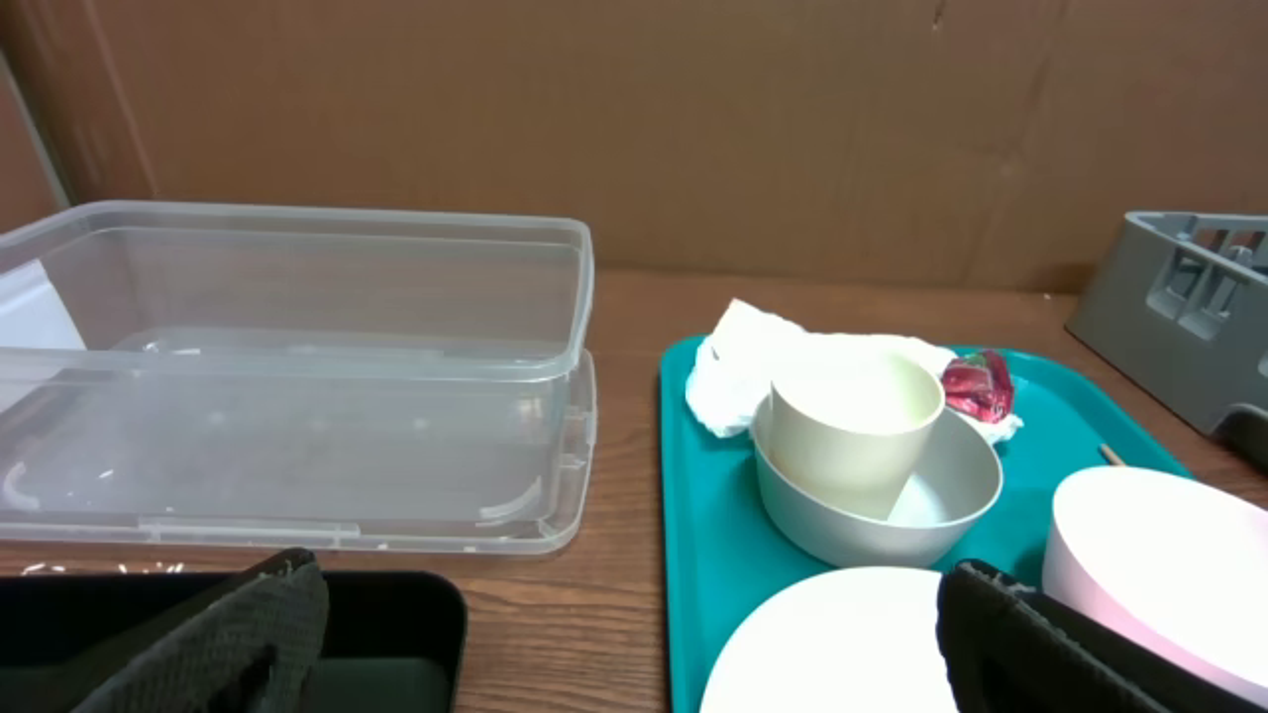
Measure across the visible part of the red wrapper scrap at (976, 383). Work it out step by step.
Physical size ~ 4.3 cm
Opposite edges: (968, 357), (989, 423)
Apparent size = sqrt((989 - 968)**2 + (423 - 357)**2) = 69 px
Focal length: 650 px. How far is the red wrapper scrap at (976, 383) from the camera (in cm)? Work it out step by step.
Depth = focal length * physical size / apparent size = 650 * 4.3 / 69 = 40.5 cm
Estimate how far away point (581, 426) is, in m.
0.398
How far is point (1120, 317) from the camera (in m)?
0.504
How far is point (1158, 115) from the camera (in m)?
0.542
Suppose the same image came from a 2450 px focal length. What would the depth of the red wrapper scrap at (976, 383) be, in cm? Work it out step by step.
Depth = focal length * physical size / apparent size = 2450 * 4.3 / 69 = 152.7 cm
